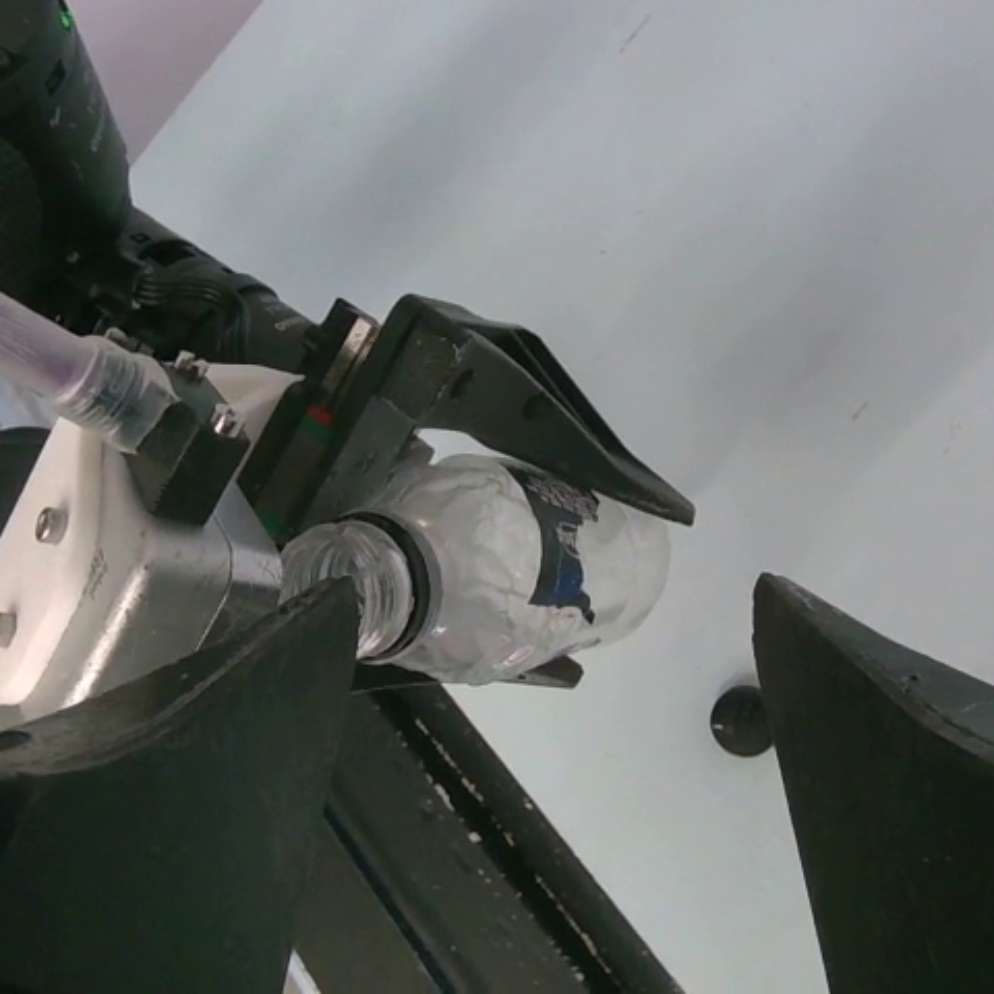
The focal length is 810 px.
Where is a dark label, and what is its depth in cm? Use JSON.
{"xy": [560, 506], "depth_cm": 21.1}
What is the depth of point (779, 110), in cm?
39.9
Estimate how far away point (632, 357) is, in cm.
40.5
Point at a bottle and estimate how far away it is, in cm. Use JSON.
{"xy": [491, 570], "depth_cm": 18.7}
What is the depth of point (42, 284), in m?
0.180
